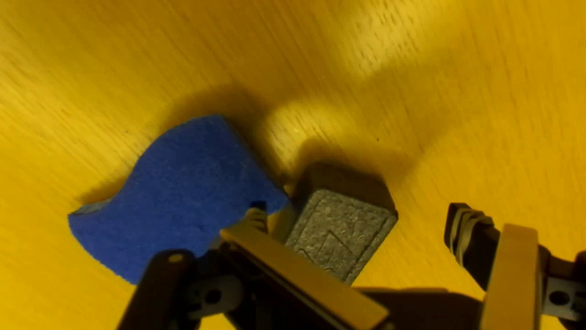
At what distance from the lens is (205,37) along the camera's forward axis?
0.150m

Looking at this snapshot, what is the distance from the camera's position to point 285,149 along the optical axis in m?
0.180

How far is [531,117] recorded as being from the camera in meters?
0.176

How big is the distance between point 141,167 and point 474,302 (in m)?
0.142

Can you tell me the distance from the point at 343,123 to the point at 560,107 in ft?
0.370

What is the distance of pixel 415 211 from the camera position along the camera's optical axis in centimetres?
20.5

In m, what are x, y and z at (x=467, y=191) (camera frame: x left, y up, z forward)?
(-0.102, -0.015, 0.199)

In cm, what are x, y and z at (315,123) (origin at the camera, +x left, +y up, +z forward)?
(-1.1, 2.2, 17.3)

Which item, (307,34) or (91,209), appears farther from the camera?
(91,209)

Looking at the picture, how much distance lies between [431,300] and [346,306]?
0.029 meters

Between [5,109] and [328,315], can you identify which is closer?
[328,315]

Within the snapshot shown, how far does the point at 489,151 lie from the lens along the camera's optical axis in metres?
0.186

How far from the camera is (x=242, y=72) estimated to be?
0.520ft

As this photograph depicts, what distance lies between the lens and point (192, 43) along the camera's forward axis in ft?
0.496

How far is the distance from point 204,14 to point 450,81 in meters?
0.120

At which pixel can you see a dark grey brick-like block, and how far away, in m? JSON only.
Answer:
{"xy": [343, 220], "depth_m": 0.171}

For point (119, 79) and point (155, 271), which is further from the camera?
point (119, 79)

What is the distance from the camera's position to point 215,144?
0.503ft
